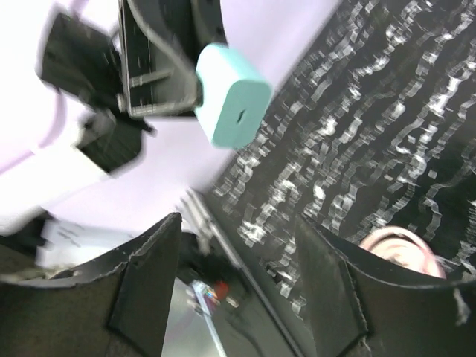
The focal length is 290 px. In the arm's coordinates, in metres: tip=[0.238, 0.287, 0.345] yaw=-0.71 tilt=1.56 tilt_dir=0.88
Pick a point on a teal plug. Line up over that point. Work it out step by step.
Teal plug: pixel (230, 113)
Spot straight below the gripper: (443, 325)
Error right in the image ≈ 0.021 m (measured in the arm's xy plane; from this camera angle, the point appears left of the landing spot)
Error up in the image ≈ 0.043 m
Image right, in the arm's axes = (cos(yaw), sin(yaw)) = (cos(-0.71), sin(-0.71)) = (0.758, -0.652)
Image up, in the arm's axes = (-sin(yaw), cos(yaw)) = (0.652, 0.758)
Move = error right * image right + error up * image up = 0.021 * (0.758, -0.652) + 0.043 * (0.652, 0.758) = (0.044, 0.019) m
New position = tip + move = (0.238, 0.287) + (0.044, 0.019) = (0.282, 0.306) m
Distance to move = sqrt(0.044^2 + 0.019^2) = 0.048 m
Lined up before the move (within 0.02 m)? 0.048 >= 0.02, so no
